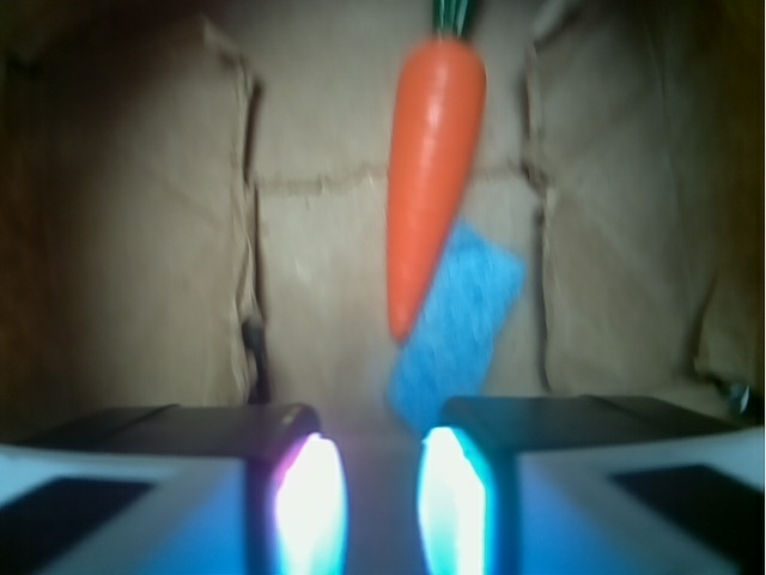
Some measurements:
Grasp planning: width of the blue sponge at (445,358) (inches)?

Maybe 1.0 in.

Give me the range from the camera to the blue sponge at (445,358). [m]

Depth: 0.127 m.

